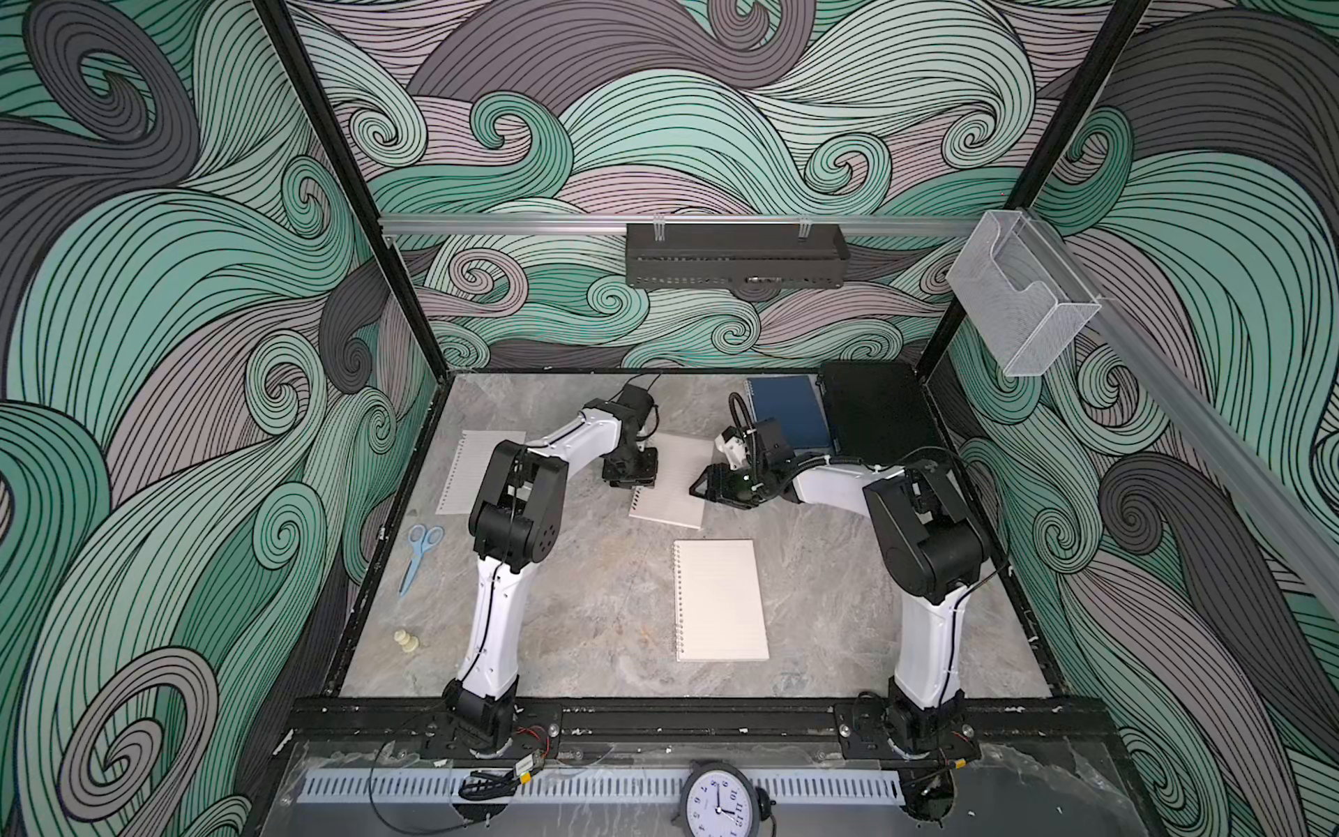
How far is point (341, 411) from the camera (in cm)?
89.6
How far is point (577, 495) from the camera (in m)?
1.02
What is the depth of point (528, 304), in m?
1.14
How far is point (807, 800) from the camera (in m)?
0.70
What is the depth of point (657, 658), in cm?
81.8
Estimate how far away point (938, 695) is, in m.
0.62
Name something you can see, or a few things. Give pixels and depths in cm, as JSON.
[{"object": "black base mounting rail", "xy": [365, 720], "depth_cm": 76.2}, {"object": "near open spiral notebook", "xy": [718, 616], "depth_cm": 85.1}, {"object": "white slotted cable duct", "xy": [316, 786], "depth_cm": 71.0}, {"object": "blue handled scissors", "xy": [422, 538], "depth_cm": 94.4}, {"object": "small yellow-green object", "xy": [409, 643], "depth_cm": 80.6}, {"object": "round analog clock", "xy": [717, 798], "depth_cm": 67.6}]
